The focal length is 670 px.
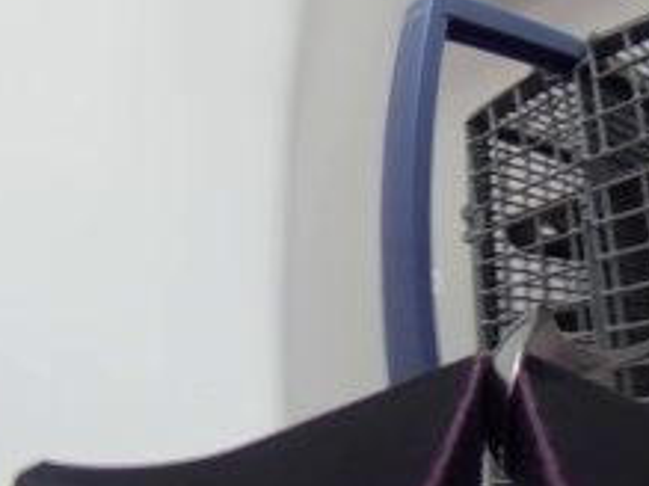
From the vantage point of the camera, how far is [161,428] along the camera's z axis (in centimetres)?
68.0

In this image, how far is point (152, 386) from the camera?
68.7cm

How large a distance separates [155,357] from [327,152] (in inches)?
11.31

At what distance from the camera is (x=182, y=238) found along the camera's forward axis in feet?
2.42

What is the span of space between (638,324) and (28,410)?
58.2 centimetres

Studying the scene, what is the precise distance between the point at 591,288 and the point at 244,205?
57.2cm

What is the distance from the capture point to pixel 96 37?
723 millimetres

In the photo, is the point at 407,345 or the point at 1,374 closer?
the point at 407,345

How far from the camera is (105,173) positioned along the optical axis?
705mm

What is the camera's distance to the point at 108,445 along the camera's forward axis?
0.65 m

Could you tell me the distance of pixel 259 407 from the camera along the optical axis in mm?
741

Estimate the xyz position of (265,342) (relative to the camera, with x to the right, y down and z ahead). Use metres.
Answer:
(-0.070, 0.112, 0.763)

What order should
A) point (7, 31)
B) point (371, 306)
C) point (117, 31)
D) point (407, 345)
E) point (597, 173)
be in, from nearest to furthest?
point (407, 345)
point (597, 173)
point (371, 306)
point (7, 31)
point (117, 31)

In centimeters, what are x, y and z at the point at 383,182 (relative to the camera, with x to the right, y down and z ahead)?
(1.9, -1.9, 21.4)

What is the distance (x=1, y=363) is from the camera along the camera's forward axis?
2.002ft

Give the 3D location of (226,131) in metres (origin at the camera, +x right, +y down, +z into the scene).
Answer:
(-0.119, -0.129, 0.789)

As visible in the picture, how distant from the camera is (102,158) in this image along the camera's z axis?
0.71m

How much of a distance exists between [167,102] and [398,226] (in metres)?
0.61

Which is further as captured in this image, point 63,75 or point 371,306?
point 63,75

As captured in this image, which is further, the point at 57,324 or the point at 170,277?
the point at 170,277

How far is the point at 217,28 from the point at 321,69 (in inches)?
5.84

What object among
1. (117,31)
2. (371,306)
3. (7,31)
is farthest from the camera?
(117,31)

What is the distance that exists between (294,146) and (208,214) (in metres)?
0.14
